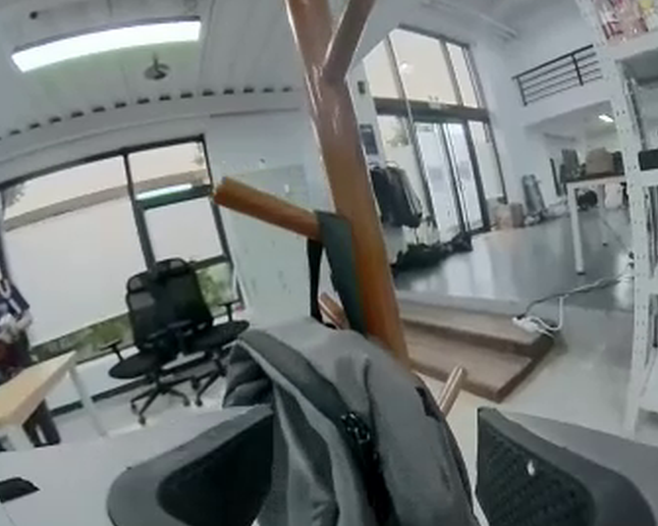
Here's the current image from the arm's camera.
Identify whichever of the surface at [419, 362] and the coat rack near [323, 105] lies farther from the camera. The surface at [419, 362].
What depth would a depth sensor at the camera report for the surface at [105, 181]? Around 2.94m.
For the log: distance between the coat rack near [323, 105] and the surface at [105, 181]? Around 3.83m.
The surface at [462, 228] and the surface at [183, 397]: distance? Around 5.06m.
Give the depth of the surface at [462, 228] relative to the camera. Around 5.19m.
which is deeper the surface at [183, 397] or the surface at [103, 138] The surface at [103, 138].
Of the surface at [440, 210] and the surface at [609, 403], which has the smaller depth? The surface at [609, 403].
